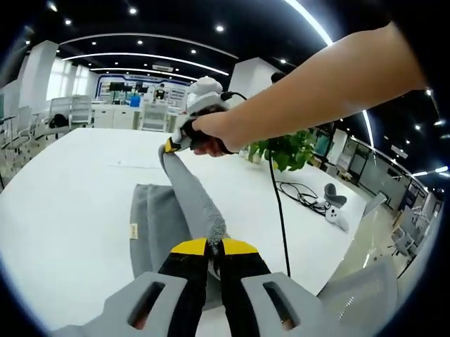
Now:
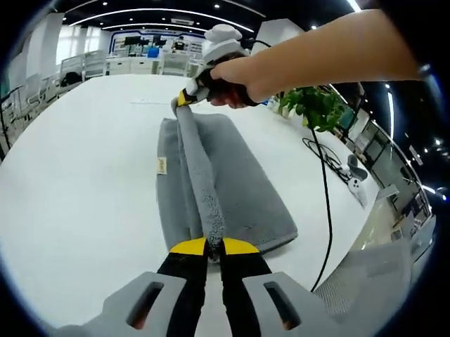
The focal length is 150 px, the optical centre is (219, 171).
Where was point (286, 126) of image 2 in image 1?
[258, 172]
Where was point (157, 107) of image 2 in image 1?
[132, 171]
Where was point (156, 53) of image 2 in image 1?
[138, 101]
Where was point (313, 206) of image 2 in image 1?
[280, 251]
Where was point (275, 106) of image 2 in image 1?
[246, 154]
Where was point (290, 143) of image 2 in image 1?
[260, 191]
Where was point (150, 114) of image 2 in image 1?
[125, 178]
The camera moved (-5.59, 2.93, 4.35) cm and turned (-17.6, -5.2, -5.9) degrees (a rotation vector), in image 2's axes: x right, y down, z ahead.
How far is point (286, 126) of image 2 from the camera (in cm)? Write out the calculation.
In image 1: (258, 172)
Lens distortion: too large to triangulate
Estimated depth ~ 66.4 cm
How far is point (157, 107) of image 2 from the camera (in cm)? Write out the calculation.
In image 1: (132, 171)
Lens distortion: too large to triangulate
Estimated depth ~ 40.0 cm
